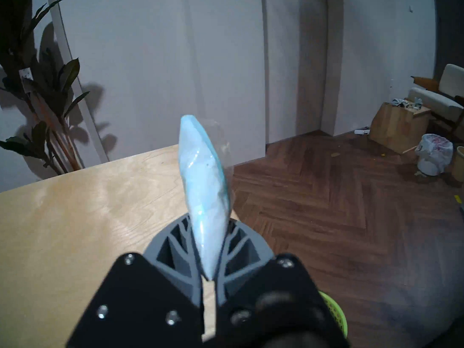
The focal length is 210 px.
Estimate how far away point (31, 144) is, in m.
0.989
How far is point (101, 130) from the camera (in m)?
1.499
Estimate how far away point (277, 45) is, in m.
1.619
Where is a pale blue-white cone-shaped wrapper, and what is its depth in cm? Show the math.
Pixel: (201, 169)
Endpoints: (185, 200), (228, 192)
Span in pixels = √((228 − 185)² + (200 − 192)²) = 44 px
Physical span ≈ 2.0 cm
Distance from the camera = focal length × physical span / span in pixels = 210 × 2.0 / 44 = 9.5 cm
